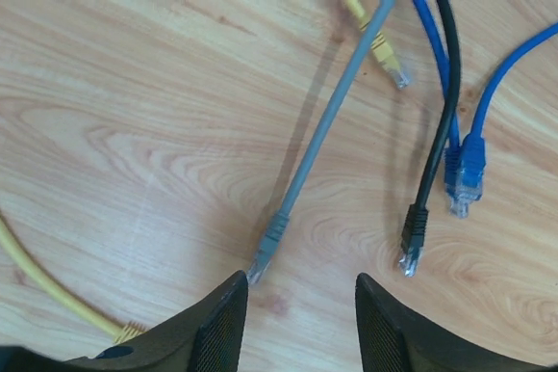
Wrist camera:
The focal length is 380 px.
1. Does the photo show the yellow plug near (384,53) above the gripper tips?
yes
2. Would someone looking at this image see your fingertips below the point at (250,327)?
no
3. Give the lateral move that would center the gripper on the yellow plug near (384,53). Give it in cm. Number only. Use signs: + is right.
4.4
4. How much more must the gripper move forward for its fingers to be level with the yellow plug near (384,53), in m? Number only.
0.124
